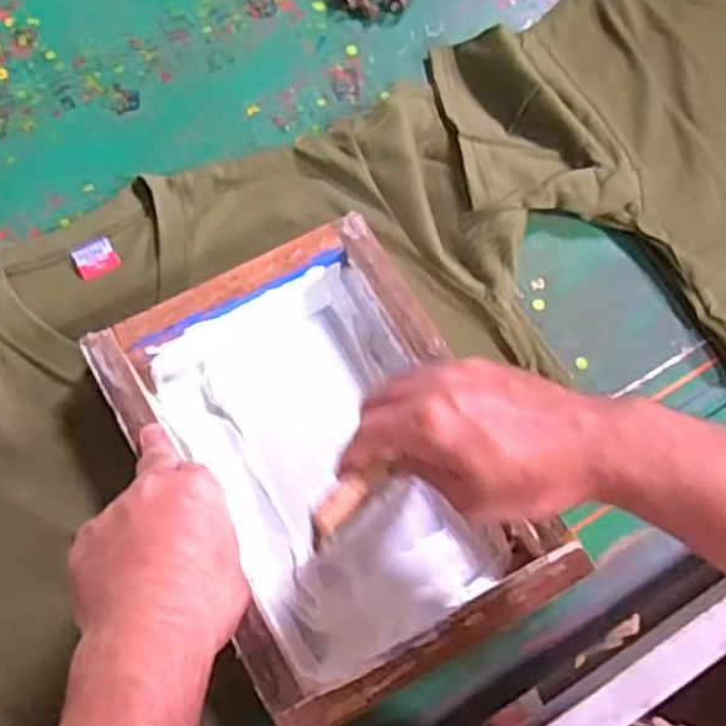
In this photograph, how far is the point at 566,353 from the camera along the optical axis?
617mm

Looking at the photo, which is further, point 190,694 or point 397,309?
point 397,309

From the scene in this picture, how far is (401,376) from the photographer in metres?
0.484

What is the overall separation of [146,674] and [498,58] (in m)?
0.535

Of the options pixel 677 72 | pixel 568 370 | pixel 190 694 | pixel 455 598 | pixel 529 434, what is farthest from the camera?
pixel 677 72

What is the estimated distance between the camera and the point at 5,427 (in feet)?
1.920

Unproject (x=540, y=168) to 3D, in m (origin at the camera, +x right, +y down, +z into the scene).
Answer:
(0.141, -0.154, 0.635)

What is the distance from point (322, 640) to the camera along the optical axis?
54.4 centimetres

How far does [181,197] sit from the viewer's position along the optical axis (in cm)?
64.5

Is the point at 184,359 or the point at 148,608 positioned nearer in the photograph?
the point at 148,608

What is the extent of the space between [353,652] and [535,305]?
0.290 metres

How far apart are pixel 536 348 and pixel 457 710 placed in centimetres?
25.9

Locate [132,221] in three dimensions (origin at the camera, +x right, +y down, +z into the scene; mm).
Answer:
(-183, -113, 646)

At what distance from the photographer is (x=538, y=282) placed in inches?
24.83

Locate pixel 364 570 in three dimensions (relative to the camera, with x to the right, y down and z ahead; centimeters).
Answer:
(0.1, 14.2, 55.9)

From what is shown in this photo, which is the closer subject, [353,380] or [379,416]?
[379,416]

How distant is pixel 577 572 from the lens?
0.520 metres

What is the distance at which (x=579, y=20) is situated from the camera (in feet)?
2.303

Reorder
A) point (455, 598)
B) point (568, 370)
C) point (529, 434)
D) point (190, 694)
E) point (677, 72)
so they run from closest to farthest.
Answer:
point (190, 694) → point (529, 434) → point (455, 598) → point (568, 370) → point (677, 72)

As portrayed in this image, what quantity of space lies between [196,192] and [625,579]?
43.5cm

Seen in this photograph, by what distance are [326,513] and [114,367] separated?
20.2 centimetres

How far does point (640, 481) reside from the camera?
402 mm

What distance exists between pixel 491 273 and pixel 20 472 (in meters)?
0.372
